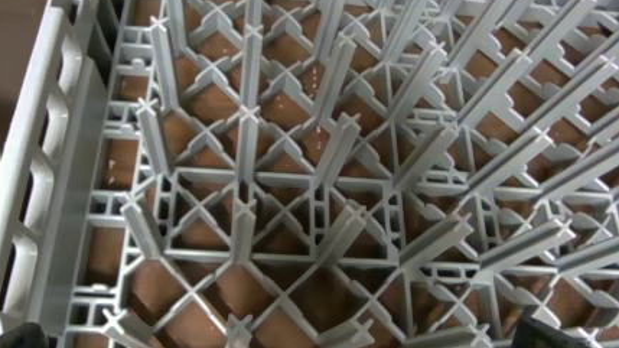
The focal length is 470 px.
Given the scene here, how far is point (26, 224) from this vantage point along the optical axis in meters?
0.216

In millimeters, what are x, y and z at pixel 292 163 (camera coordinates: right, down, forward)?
(-12, -7, 323)

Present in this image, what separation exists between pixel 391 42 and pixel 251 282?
20.7 centimetres

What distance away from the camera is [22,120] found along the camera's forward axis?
0.683ft

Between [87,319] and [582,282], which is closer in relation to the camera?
[87,319]

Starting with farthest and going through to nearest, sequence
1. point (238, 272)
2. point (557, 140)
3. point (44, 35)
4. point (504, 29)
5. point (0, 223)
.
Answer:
point (504, 29)
point (557, 140)
point (238, 272)
point (44, 35)
point (0, 223)

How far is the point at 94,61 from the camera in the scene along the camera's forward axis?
0.974 ft

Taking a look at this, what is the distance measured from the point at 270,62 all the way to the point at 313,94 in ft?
0.130

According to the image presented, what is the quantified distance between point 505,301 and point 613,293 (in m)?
0.078

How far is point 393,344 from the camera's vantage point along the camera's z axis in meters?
0.286

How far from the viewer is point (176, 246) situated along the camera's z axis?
0.286 meters

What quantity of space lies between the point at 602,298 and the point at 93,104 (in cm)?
35.2

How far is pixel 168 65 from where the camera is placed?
0.287m

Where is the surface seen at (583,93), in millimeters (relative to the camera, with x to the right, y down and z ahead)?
(183, -54, 330)

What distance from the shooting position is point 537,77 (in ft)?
1.295

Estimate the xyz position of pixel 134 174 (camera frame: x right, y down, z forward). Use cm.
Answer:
(-11.4, 0.0, 29.8)

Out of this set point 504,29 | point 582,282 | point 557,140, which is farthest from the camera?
point 504,29

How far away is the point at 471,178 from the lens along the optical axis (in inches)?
13.10

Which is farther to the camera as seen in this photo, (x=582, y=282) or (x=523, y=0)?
(x=523, y=0)

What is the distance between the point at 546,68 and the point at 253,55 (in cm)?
24.3

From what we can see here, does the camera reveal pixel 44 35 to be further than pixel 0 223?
Yes

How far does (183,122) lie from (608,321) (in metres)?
0.308

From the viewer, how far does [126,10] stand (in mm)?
343
